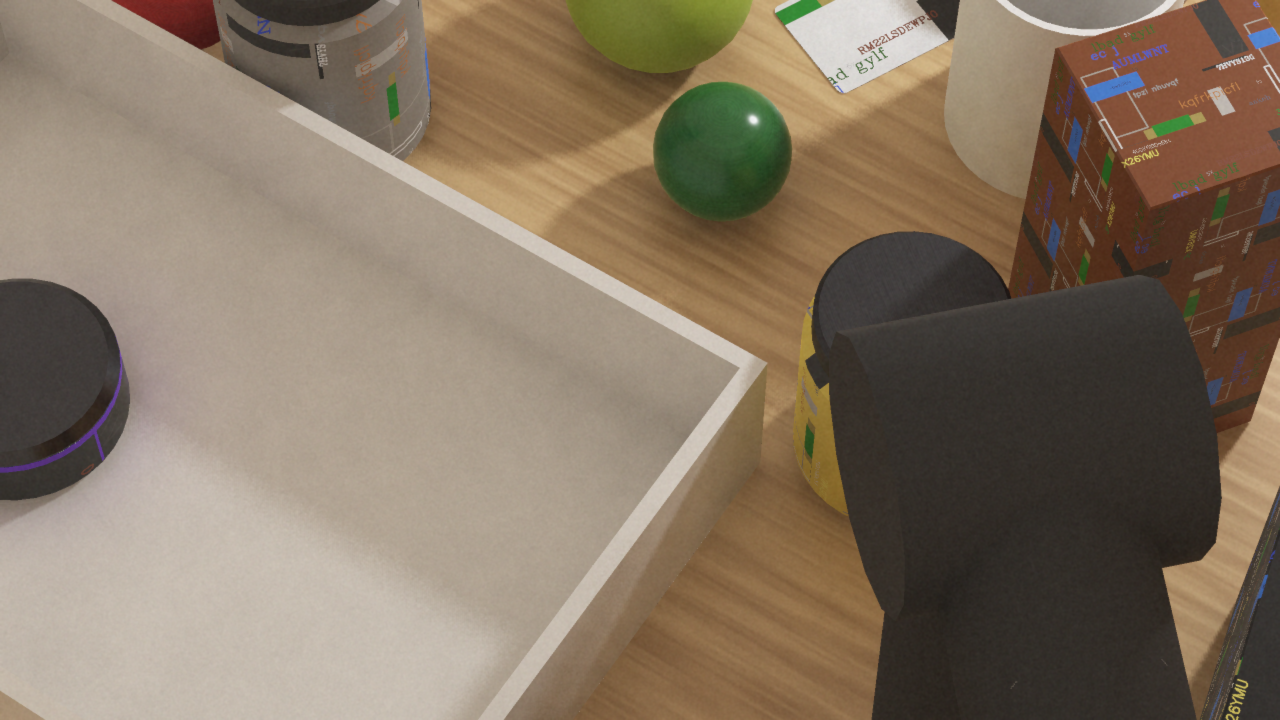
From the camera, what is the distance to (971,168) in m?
1.256

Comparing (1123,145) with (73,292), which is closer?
(1123,145)

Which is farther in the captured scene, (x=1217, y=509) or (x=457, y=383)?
(x=457, y=383)

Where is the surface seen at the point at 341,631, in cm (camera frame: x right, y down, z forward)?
(-11.3, 10.3, 114.2)

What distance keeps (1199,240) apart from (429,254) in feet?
1.034

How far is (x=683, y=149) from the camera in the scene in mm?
1204

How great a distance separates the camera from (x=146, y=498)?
3.845 feet

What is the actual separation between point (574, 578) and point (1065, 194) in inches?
9.37

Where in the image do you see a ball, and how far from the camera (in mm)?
(722, 151), 1199 mm

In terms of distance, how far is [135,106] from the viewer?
1.252 metres

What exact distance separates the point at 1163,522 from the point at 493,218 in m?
0.548

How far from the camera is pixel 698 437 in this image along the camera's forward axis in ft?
3.621

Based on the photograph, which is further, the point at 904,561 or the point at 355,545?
the point at 355,545

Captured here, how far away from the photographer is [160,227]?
1238 mm

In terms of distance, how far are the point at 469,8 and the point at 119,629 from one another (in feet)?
1.062

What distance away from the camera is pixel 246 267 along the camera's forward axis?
122.8 centimetres

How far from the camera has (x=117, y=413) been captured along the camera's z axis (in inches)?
46.07

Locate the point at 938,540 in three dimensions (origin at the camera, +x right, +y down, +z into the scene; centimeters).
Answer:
(6.2, 3.8, 63.0)
